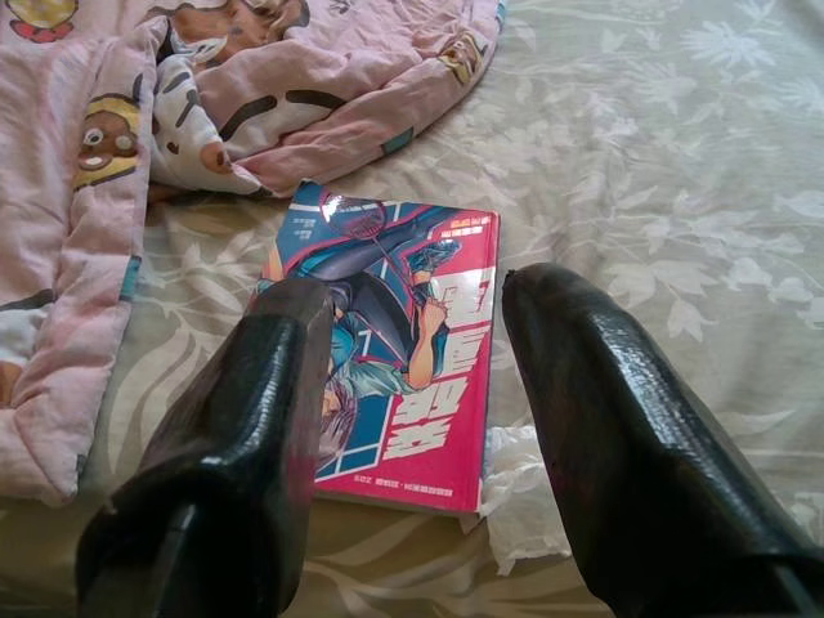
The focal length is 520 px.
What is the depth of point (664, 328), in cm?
30.9
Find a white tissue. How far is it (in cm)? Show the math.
Pixel: (519, 507)
Edges: (494, 427), (532, 556)
Span in the image = √((532 − 494)² + (556 − 427)²) = 134 px
Real span ≈ 6.1 cm
Distance = focal length × real span ÷ span in the image = 520 × 6.1 ÷ 134 = 23.7 cm
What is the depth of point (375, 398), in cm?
27.4
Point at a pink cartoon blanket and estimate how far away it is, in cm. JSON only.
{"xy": [247, 97], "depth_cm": 38.1}
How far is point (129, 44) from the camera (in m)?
0.38
